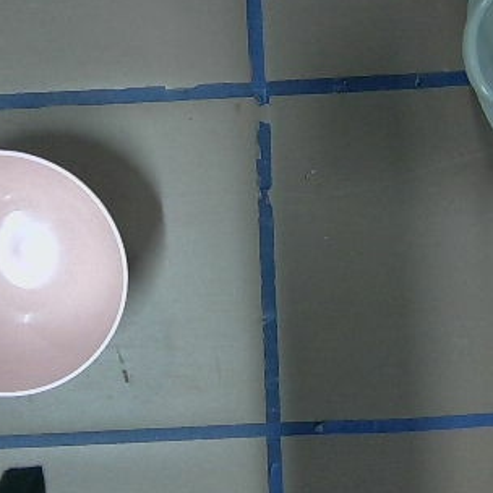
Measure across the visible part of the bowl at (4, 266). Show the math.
True size: about 15.1 cm
Edges: (1, 151), (1, 394)
Size in pixels = 394 - 151 = 243 px
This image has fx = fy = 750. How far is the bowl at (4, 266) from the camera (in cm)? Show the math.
Depth = focal length * true size / size in pixels = 750 * 15.1 / 243 = 46.6 cm
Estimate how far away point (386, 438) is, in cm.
52.6
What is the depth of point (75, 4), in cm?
48.4
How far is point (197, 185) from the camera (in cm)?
50.1
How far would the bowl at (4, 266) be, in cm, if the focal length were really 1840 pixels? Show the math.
Depth = focal length * true size / size in pixels = 1840 * 15.1 / 243 = 114.3 cm
